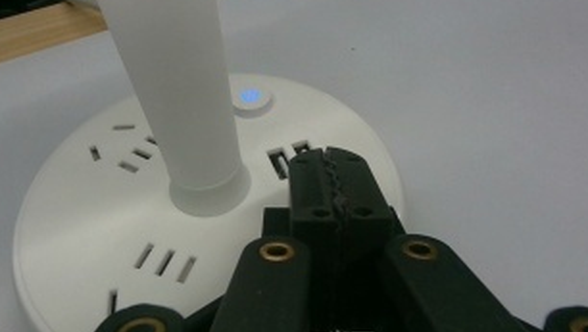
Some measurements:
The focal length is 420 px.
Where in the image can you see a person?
Not visible.
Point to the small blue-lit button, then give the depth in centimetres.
(250, 96), 14.8 cm
